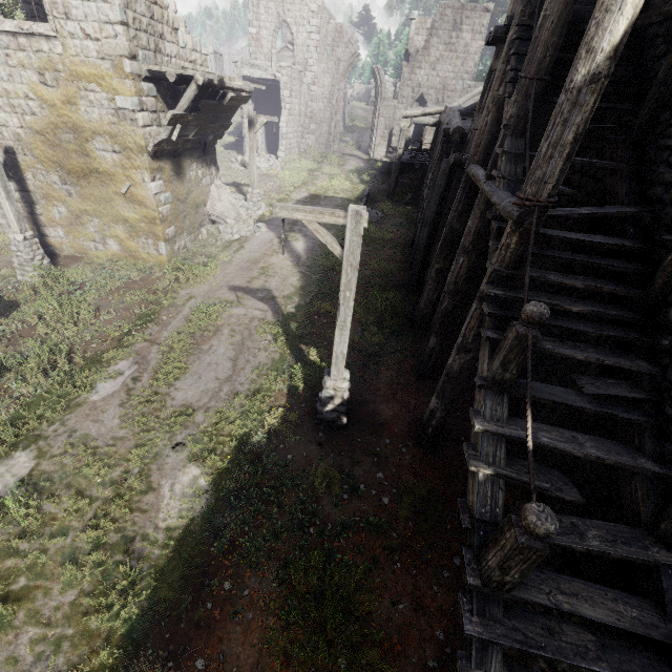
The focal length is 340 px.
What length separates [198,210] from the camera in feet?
50.7

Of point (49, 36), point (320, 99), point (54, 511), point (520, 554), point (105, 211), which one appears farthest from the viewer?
point (320, 99)

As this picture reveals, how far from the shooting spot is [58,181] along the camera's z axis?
12.1 meters

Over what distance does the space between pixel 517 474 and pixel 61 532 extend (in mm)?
6999

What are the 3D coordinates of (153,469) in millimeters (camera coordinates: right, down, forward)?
(-3495, 2568, 6445)

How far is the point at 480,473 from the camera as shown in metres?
4.19

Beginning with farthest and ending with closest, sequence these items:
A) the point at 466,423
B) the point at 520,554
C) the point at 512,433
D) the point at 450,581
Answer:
1. the point at 466,423
2. the point at 450,581
3. the point at 512,433
4. the point at 520,554

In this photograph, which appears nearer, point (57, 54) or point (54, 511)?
point (54, 511)

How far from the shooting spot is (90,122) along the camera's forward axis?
1092 cm

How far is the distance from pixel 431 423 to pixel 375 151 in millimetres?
31243

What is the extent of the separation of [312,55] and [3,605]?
3609 cm

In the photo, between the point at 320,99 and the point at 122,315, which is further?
the point at 320,99

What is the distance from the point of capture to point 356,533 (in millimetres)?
5953

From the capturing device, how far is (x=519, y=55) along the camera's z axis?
667cm

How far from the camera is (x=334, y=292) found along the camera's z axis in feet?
42.0

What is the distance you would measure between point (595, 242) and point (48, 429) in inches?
417

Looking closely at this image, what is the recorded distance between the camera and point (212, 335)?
10.0 metres

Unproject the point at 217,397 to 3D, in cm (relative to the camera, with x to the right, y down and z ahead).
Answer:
(-282, 147, 803)

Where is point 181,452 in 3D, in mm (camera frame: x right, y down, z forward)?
(-3129, 2344, 6789)

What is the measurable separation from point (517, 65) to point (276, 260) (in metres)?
10.1

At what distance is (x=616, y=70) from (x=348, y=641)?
434 inches

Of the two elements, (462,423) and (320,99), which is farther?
(320,99)

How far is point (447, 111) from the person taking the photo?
1653 centimetres
